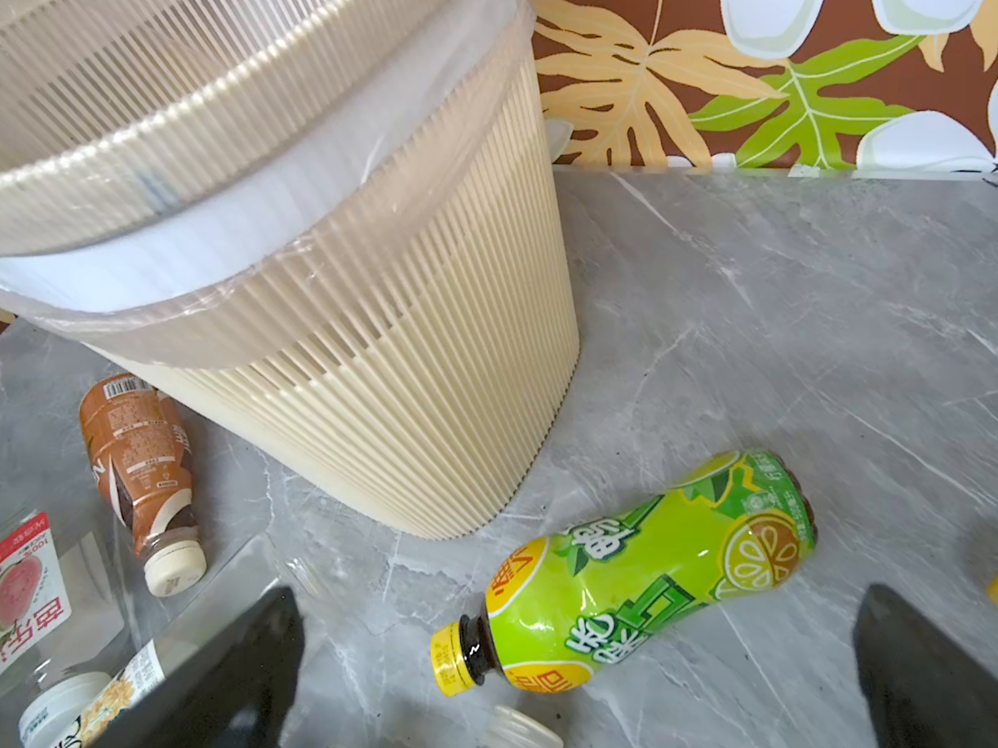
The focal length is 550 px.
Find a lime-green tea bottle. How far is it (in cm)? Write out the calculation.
Location: (636, 581)
Edge pixels: (434, 675), (800, 490)
Apparent size = sqrt((800 - 434)**2 + (675 - 490)**2) = 410 px
True size ~ 20.6 cm
Distance from the camera = focal length * true size / apparent size = 550 * 20.6 / 410 = 27.6 cm
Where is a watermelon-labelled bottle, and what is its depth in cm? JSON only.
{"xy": [13, 597], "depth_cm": 34.5}
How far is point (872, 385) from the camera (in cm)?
37.4
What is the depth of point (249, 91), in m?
0.13
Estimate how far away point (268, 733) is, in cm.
8.6
